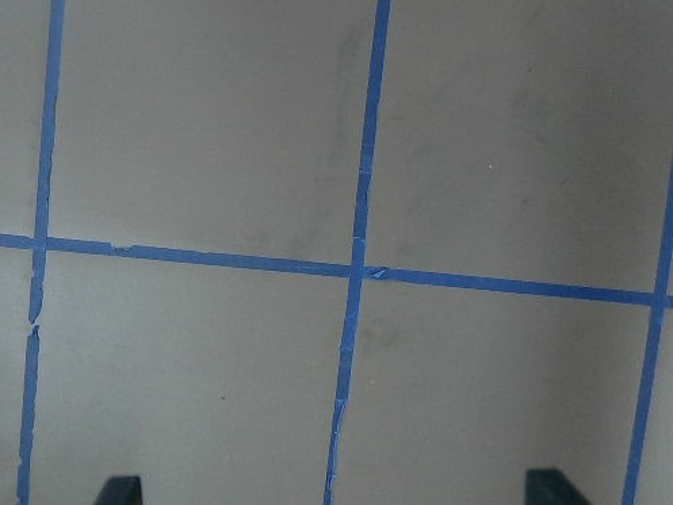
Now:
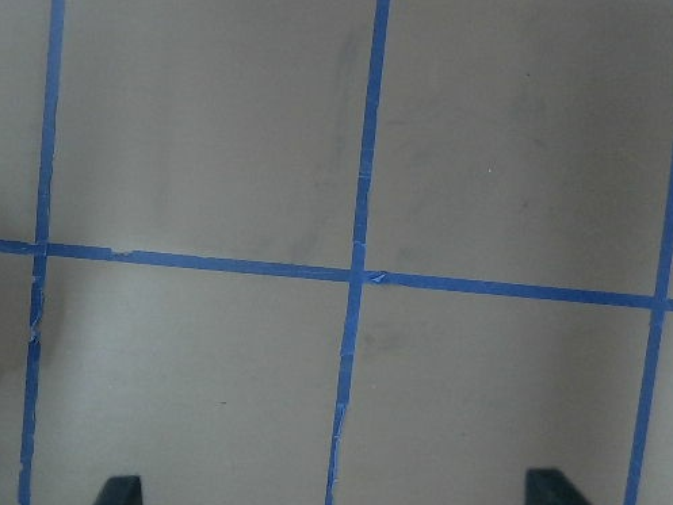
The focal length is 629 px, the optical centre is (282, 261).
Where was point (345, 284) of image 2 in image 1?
[346, 280]
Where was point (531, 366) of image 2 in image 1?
[531, 362]
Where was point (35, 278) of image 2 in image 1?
[35, 272]
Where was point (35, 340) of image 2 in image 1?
[34, 334]
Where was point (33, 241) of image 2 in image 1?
[32, 235]
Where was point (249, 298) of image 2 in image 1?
[249, 293]
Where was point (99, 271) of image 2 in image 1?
[99, 265]
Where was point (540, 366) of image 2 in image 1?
[540, 362]
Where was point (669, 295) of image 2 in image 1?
[669, 292]
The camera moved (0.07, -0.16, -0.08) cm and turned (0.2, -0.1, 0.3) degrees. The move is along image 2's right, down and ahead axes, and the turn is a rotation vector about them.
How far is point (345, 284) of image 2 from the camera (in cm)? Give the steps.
Same point in image 1: (346, 280)
Lens distortion: small
With the camera's turn undone = (346, 280) rotated by (-0.2, 0.1, -0.3) degrees = (347, 282)
Shift in x = 347 - 345 = 2 px, too small to triangulate
Depth: about 48.6 cm
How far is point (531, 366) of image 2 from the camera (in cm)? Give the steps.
Same point in image 1: (531, 362)
Lens distortion: small
With the camera's turn undone = (531, 362) rotated by (-0.2, 0.1, -0.3) degrees = (533, 363)
Shift in y = 363 - 366 = -3 px, too small to triangulate
Depth: about 49.2 cm
